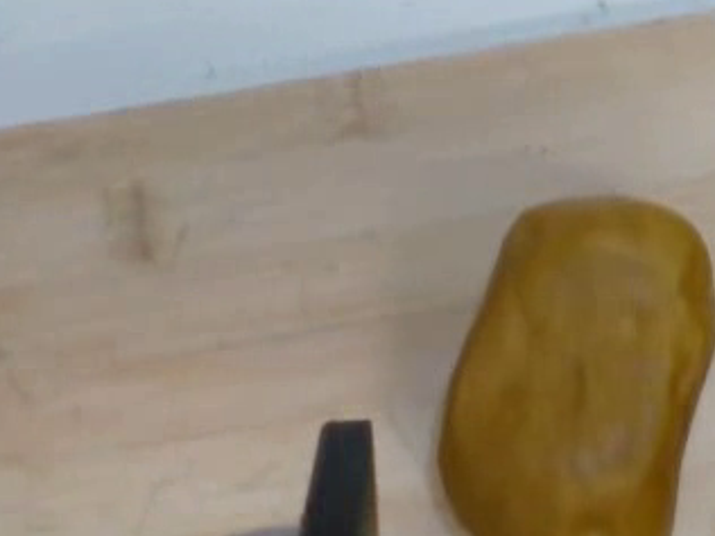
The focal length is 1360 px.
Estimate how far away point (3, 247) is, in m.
0.37
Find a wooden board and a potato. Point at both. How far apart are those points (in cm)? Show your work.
Wooden board: pixel (100, 338), depth ~ 36.2 cm
Potato: pixel (582, 394), depth ~ 29.8 cm
Difference in the image plane ~ 12.0 cm
Depth difference = 36.2 - 29.8 = 6.4 cm
Total distance = sqrt(difference in the image plane**2 + depth difference**2) = sqrt(12.0**2 + 6.4**2) = 13.6 cm
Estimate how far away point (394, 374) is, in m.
0.35
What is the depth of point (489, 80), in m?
0.37
